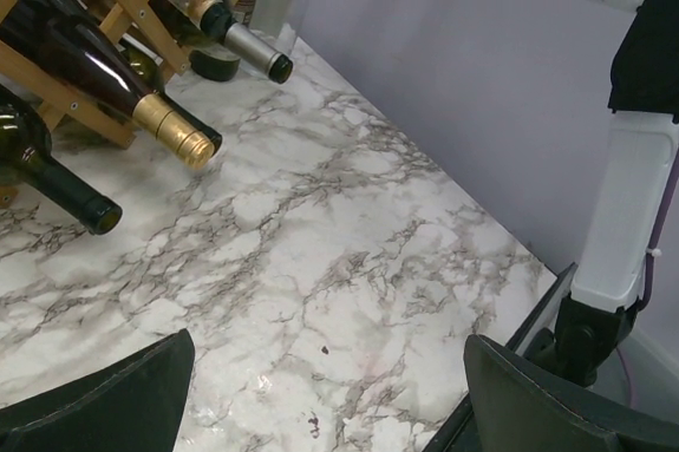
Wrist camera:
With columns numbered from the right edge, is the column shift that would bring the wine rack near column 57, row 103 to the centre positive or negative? Negative
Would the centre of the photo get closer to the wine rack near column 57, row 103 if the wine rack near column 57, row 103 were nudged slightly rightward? Yes
